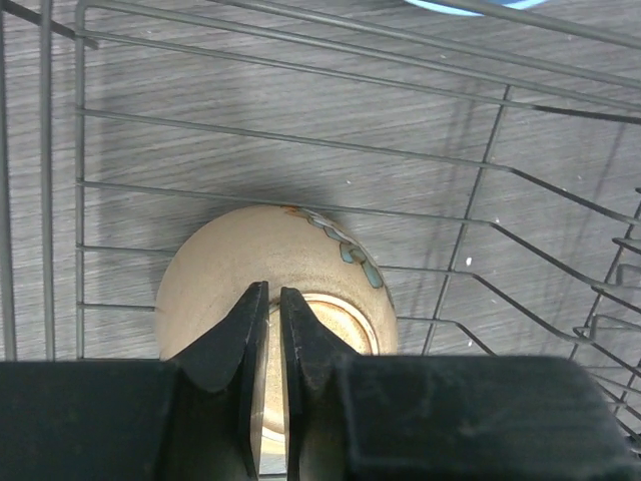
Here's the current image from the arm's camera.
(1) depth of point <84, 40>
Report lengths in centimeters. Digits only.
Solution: 18
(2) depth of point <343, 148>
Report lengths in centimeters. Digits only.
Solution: 23
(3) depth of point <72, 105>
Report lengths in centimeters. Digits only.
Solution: 19
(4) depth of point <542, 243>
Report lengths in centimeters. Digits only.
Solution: 29
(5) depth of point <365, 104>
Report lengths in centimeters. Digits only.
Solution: 22
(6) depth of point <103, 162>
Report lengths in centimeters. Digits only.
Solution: 20
